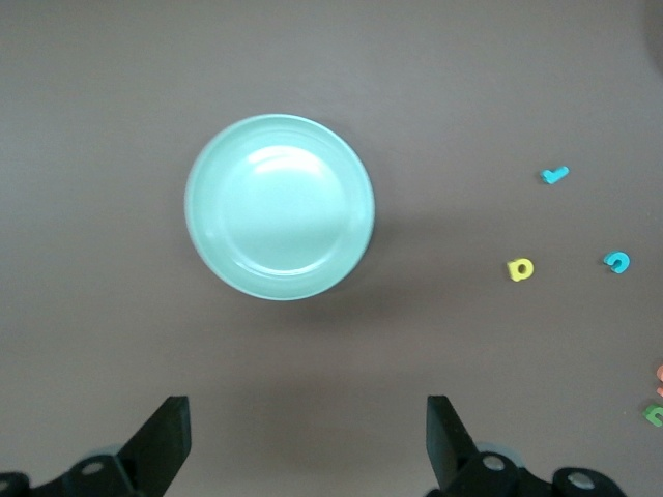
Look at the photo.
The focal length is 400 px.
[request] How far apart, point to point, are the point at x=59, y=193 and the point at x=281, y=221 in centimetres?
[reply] 25.2
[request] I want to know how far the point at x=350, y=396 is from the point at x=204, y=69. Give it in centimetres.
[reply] 40.9
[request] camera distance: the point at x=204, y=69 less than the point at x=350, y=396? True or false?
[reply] true
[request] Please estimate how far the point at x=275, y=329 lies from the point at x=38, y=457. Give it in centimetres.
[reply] 35.7
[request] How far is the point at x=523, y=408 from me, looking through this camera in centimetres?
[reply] 50.0
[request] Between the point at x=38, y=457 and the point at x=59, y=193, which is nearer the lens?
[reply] point at x=59, y=193
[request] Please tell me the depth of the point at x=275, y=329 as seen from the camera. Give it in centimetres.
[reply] 47.9
